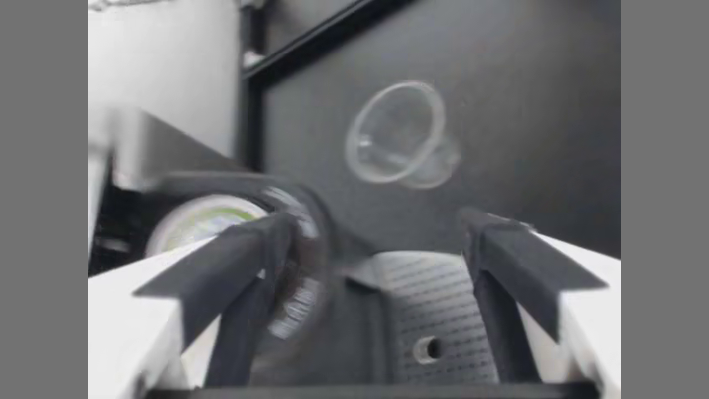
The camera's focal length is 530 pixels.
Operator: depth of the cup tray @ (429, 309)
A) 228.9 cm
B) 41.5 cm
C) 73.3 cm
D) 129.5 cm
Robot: B) 41.5 cm
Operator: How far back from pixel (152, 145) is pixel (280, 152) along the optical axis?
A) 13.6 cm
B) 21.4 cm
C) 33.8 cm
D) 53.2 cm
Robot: C) 33.8 cm
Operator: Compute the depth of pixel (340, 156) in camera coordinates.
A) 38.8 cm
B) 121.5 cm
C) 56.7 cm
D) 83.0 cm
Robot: C) 56.7 cm
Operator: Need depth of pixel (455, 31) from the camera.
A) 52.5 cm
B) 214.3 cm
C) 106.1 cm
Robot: A) 52.5 cm
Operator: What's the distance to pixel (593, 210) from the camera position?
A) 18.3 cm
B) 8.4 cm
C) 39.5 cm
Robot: C) 39.5 cm
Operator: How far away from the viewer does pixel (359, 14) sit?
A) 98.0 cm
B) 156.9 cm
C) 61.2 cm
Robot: C) 61.2 cm
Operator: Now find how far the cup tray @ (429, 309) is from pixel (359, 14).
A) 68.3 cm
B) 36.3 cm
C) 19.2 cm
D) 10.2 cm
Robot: B) 36.3 cm
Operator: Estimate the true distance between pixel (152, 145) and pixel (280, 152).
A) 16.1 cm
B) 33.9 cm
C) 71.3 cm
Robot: B) 33.9 cm
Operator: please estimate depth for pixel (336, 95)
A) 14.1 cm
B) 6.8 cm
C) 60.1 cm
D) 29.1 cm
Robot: C) 60.1 cm
